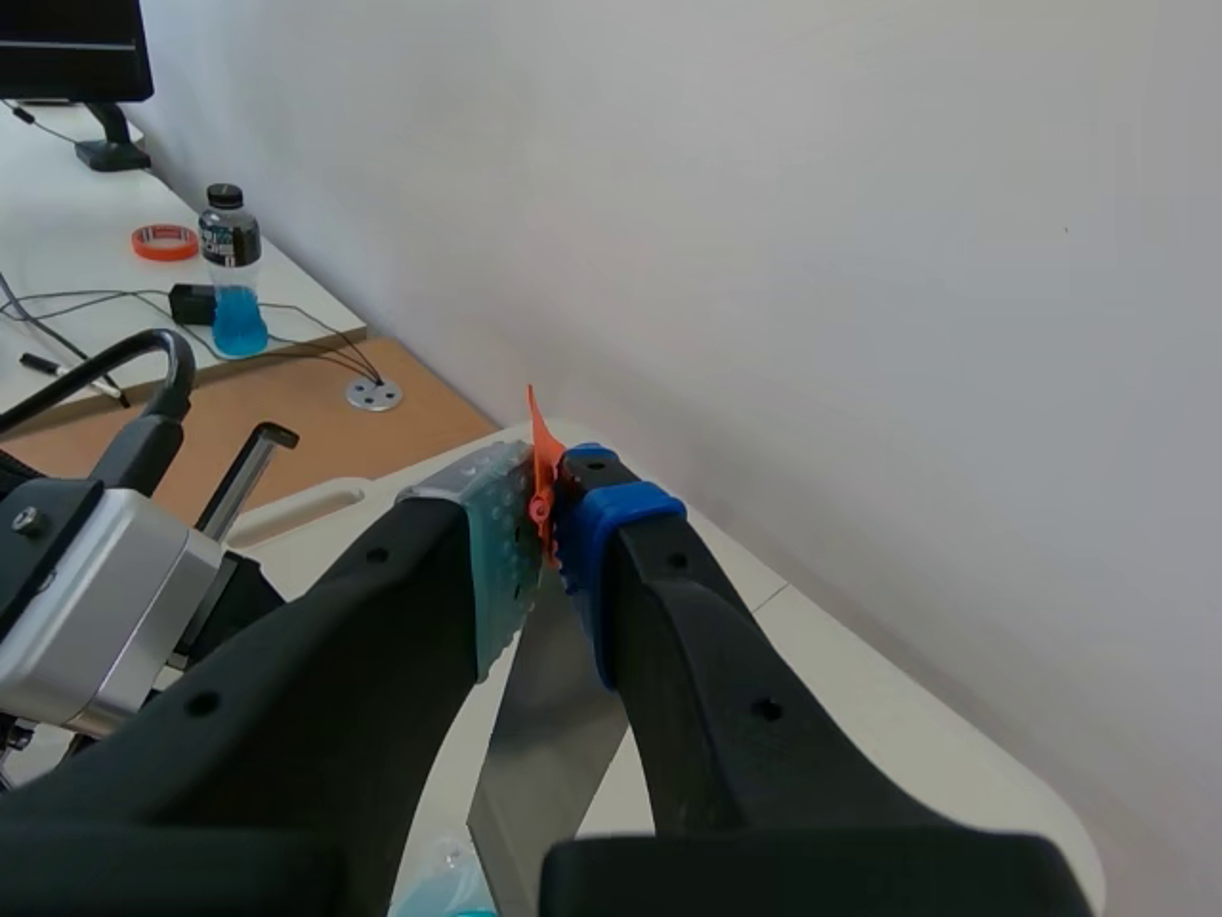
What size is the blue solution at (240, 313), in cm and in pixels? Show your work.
Real size ≈ 9.1 cm
Endpoints: (240, 287), (240, 356)
Size in the image = 356 − 287 = 69 px
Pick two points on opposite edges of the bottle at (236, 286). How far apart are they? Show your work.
Real size ≈ 22.1 cm
Endpoints: (224, 185), (244, 353)
Size in the image = √((244 − 224)² + (353 − 185)²) = 169 px
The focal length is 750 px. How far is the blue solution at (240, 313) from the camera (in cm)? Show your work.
Distance from the camera = focal length × real size ÷ size in the image = 750 × 9.1 ÷ 69 = 98.9 cm
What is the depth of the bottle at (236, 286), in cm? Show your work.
Distance from the camera = focal length × real size ÷ size in the image = 750 × 22.1 ÷ 169 = 98.1 cm
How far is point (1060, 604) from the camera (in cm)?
59.8
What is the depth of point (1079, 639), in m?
0.597
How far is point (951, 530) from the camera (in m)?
0.639
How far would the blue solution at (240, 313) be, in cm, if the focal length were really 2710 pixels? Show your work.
Distance from the camera = focal length × real size ÷ size in the image = 2710 × 9.1 ÷ 69 = 357.4 cm
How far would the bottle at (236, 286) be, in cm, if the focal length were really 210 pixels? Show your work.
Distance from the camera = focal length × real size ÷ size in the image = 210 × 22.1 ÷ 169 = 27.5 cm
